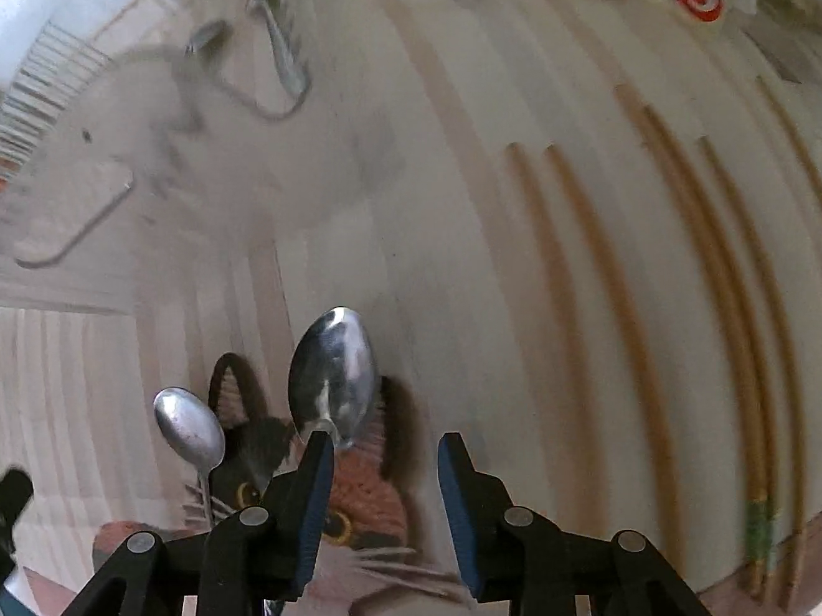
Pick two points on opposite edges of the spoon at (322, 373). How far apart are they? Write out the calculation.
Real span ≈ 2.9 cm
Edge pixels: (290, 365), (378, 388)
Span in pixels = sqrt((378 - 290)^2 + (388 - 365)^2) = 91 px
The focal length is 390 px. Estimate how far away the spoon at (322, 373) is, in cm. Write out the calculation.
Depth = focal length * real span / span in pixels = 390 * 2.9 / 91 = 12.4 cm
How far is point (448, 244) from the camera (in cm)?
12.0
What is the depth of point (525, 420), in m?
0.11
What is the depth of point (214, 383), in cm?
13.9
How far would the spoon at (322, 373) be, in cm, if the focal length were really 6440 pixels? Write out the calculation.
Depth = focal length * real span / span in pixels = 6440 * 2.9 / 91 = 205.2 cm
